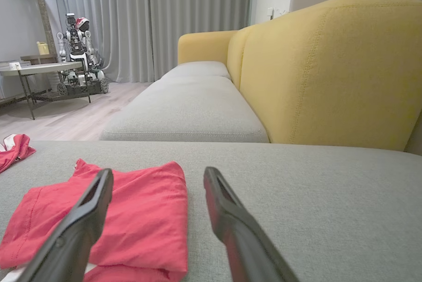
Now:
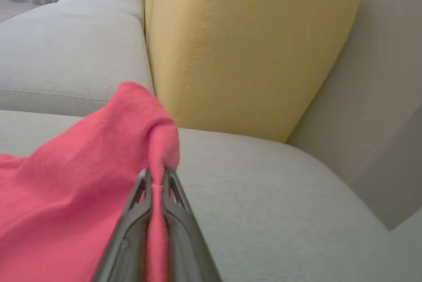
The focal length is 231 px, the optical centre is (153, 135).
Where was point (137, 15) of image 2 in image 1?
[226, 76]
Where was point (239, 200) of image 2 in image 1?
[367, 177]
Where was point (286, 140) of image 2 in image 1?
[403, 149]
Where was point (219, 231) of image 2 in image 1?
[357, 189]
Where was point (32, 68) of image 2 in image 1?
[178, 118]
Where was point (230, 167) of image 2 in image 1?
[354, 162]
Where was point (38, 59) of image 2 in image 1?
[179, 113]
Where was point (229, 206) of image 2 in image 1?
[360, 179]
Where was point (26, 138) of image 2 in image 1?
[206, 149]
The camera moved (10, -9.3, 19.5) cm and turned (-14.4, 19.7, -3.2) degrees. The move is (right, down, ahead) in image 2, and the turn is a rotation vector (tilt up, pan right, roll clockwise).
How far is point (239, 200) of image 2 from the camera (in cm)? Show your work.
In image 1: (367, 177)
Lens distortion: too large to triangulate
Depth ~ 25.4 cm
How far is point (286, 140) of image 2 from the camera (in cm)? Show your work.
In image 1: (403, 149)
Lens distortion: too large to triangulate
Depth ~ 46.8 cm
